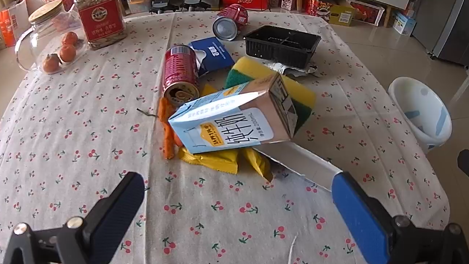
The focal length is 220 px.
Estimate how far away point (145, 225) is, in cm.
19.4
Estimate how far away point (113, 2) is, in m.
0.352
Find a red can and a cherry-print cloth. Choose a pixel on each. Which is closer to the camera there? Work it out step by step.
Red can: at (180, 75), depth ≈ 28.2 cm
Cherry-print cloth: at (219, 254), depth ≈ 18.5 cm
Compare the depths: 18.5 < 28.2
Answer: cherry-print cloth
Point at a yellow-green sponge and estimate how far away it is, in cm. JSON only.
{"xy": [245, 70], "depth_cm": 21.2}
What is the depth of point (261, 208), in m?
0.221
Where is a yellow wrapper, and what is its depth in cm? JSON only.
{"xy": [223, 160], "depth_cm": 24.0}
